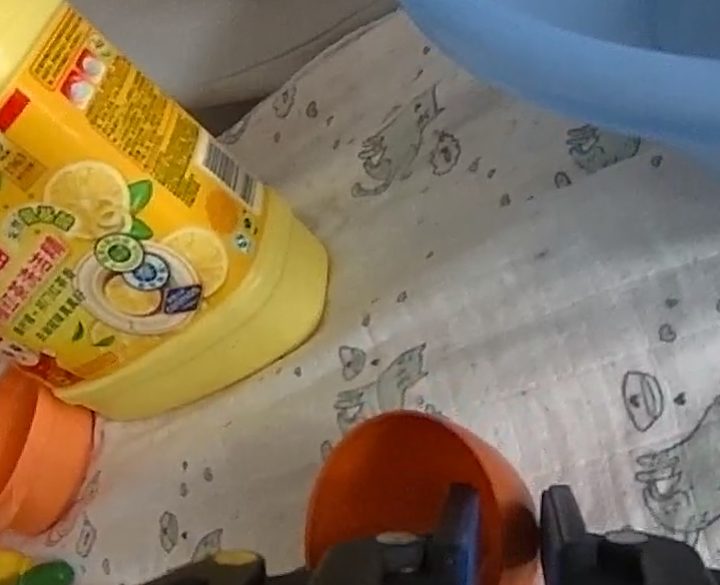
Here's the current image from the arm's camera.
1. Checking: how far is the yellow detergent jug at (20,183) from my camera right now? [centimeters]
22.0 centimeters
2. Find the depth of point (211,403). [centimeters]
30.1 centimeters
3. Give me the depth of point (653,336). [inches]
7.4 inches
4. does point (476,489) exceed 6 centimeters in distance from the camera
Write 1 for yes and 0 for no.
1
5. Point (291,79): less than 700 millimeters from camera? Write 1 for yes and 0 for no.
1
